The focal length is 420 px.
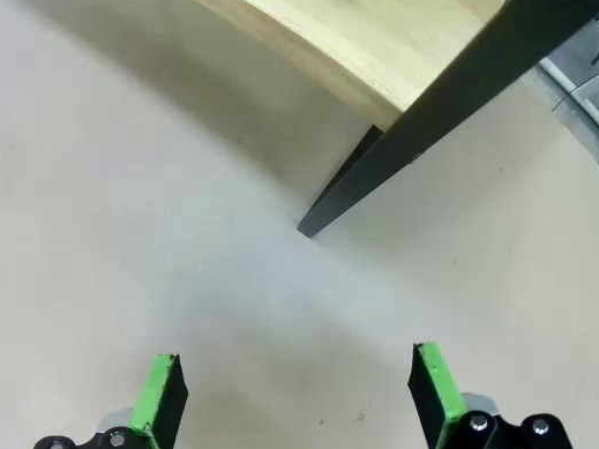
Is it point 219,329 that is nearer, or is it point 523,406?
point 219,329

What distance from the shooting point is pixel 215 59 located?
27.2 centimetres

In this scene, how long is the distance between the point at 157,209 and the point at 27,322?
0.380 ft

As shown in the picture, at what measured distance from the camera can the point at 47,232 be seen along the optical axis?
0.23m

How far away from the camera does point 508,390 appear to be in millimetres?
268

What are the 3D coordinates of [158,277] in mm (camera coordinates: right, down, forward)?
(-86, 32, 242)

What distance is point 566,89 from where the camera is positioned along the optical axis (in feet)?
3.71

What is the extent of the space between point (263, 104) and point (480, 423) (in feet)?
0.77

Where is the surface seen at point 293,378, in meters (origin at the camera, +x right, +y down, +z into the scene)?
(-0.003, 0.095, 0.245)

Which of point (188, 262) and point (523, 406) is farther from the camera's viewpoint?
point (523, 406)

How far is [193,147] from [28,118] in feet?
0.41

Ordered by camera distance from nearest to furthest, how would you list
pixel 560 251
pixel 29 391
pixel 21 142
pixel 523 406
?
pixel 29 391
pixel 21 142
pixel 523 406
pixel 560 251

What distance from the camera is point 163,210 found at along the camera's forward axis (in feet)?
0.82

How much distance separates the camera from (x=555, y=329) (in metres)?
0.28

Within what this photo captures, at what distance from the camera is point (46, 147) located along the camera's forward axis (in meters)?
0.24

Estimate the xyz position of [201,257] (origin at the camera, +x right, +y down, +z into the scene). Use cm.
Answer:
(-6.0, 2.0, 24.8)

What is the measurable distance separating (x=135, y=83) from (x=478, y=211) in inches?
10.19

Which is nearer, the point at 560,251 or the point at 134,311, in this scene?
the point at 134,311

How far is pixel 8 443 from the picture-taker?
0.668ft

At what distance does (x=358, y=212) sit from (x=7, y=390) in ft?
0.87

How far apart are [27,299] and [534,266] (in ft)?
1.20

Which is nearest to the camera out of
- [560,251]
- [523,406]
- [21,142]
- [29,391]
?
[29,391]

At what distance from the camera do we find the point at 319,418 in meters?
0.24
